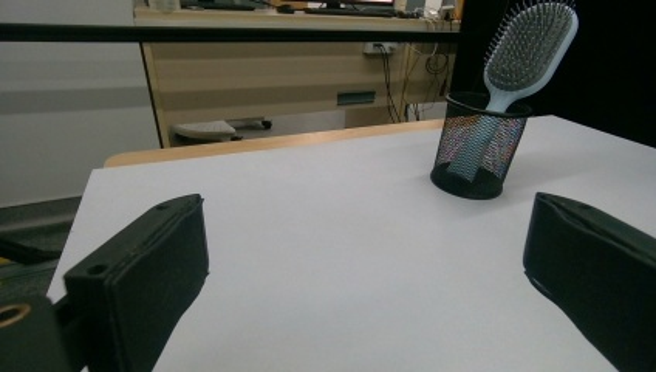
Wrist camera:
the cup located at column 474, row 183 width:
3 inches
